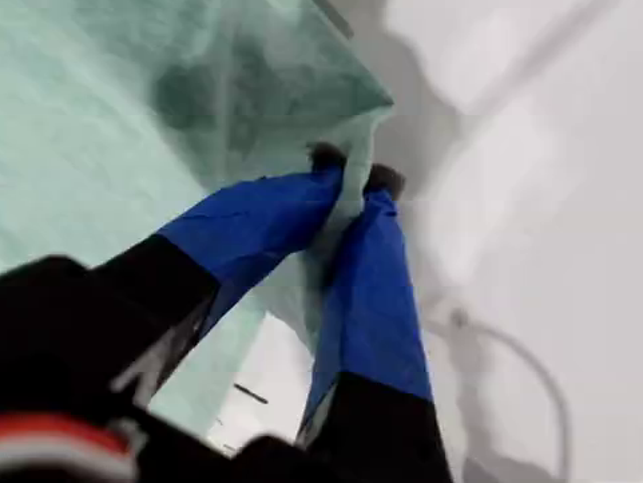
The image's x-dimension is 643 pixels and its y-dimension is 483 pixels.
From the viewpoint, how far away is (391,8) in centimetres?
19.1

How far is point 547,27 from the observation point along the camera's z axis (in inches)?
7.02

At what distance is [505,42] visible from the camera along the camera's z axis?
18.4cm

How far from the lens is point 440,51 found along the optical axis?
0.191m

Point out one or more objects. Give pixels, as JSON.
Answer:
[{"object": "loose cable", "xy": [544, 375]}]

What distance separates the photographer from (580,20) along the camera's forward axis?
17.5cm

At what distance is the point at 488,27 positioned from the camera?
184mm
